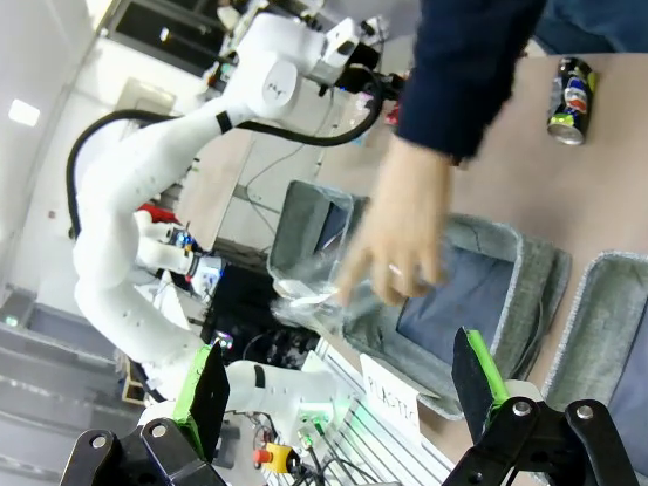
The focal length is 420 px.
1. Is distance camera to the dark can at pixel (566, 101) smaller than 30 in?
yes
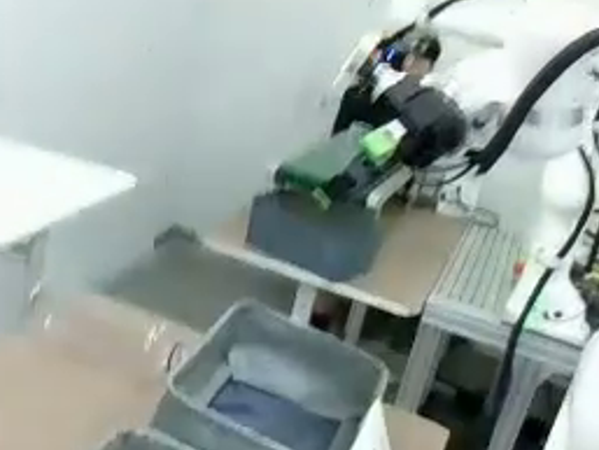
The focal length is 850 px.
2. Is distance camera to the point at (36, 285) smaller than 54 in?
no
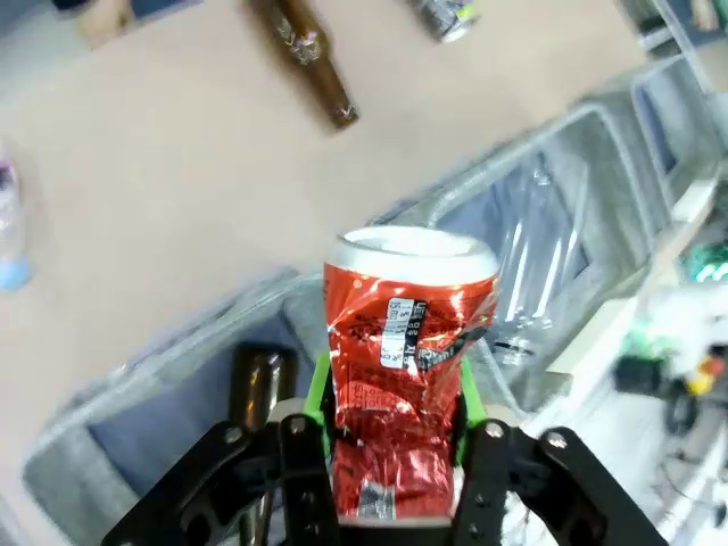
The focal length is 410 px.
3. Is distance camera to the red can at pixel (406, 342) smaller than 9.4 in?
yes
